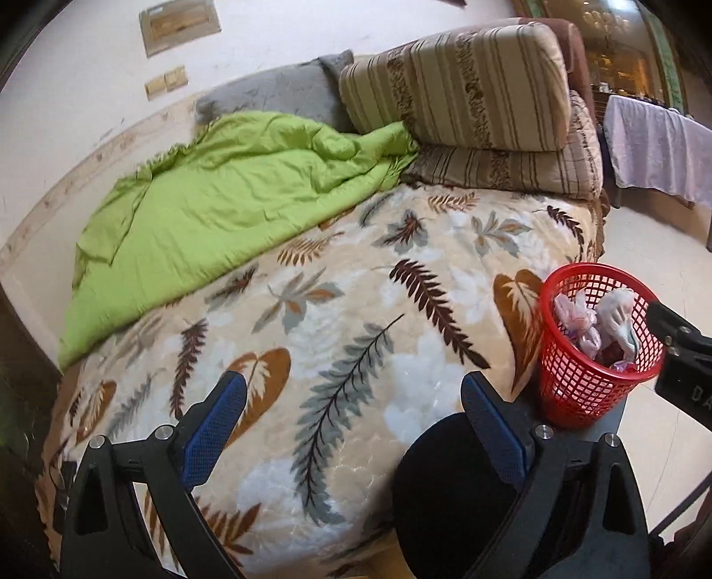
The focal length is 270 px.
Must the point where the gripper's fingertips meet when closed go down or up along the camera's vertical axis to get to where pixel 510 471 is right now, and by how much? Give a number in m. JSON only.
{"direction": "down", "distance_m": 0.019}

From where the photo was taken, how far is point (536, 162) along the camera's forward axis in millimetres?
493

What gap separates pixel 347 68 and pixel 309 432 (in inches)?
42.67

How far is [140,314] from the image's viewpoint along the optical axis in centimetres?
52.9

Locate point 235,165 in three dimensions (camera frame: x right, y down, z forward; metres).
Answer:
(-0.375, -0.414, 0.733)

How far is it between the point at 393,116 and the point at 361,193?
323 millimetres

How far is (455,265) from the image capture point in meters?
0.392

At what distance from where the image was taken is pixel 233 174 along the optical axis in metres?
0.715

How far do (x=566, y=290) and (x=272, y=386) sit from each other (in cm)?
41.8

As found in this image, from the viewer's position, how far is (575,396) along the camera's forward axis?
238mm

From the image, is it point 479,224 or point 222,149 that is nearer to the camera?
point 479,224

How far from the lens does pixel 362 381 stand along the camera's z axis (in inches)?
10.96

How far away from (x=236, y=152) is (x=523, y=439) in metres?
0.956

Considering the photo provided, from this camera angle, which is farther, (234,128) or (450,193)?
(234,128)

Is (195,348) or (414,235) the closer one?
(195,348)

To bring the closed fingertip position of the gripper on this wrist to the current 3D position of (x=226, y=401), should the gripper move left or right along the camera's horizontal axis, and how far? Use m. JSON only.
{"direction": "left", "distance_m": 0.049}

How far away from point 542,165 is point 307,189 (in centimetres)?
65.7

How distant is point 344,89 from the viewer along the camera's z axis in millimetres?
784

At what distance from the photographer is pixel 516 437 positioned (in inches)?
2.54

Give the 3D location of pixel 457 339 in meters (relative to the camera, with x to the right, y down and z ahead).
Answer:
(0.116, 0.047, 0.292)

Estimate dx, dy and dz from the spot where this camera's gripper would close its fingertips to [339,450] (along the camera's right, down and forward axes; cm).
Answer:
(-1.4, 10.7, 9.6)

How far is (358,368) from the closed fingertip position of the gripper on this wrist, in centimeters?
16.7

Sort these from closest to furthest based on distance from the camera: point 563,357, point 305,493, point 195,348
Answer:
point 305,493, point 563,357, point 195,348

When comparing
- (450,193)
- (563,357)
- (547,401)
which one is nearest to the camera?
(563,357)

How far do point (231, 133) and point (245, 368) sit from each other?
79.2cm

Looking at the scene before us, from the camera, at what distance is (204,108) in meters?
0.696

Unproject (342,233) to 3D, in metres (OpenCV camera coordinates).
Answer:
(-0.027, -0.145, 0.610)
